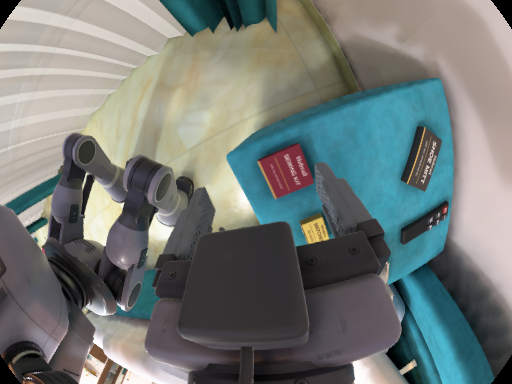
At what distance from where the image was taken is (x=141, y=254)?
0.394 m

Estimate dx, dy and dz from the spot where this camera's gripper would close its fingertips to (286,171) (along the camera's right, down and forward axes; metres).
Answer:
(0.036, -0.024, 0.082)

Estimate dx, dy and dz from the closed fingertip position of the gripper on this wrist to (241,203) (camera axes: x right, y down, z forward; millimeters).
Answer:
(-71, 56, 672)

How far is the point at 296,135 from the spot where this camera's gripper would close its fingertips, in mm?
116

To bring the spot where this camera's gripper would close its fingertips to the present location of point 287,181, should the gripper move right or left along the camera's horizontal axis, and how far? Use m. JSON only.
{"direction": "right", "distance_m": 0.038}

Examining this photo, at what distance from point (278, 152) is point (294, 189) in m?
0.056

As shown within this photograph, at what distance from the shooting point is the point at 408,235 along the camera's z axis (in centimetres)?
26.9

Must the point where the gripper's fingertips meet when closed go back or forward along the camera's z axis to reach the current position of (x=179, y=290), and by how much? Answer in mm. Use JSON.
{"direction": "back", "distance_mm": 94}

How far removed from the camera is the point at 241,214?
2.794 ft

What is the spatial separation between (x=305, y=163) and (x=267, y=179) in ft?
0.182

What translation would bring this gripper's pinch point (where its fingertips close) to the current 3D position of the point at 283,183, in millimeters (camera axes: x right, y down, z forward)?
(33, -8, 88)

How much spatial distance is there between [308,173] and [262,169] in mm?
62

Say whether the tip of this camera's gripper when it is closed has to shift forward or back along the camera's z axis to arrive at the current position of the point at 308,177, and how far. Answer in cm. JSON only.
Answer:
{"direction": "forward", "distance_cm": 8.3}

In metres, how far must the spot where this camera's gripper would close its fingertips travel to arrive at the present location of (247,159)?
0.103

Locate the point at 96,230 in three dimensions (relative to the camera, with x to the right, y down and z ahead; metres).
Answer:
(-1.223, 0.295, 1.005)

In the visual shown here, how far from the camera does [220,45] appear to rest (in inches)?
22.42

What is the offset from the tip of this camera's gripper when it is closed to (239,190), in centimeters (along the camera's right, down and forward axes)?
(-7.8, -0.3, 64.8)

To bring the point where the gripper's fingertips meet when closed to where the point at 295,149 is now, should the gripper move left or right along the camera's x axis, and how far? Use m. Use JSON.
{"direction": "right", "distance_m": 0.046}

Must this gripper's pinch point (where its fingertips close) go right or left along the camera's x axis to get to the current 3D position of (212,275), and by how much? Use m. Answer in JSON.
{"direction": "left", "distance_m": 0.016}

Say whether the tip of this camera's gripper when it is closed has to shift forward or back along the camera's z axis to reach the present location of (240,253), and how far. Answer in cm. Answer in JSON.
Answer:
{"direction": "back", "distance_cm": 11.0}
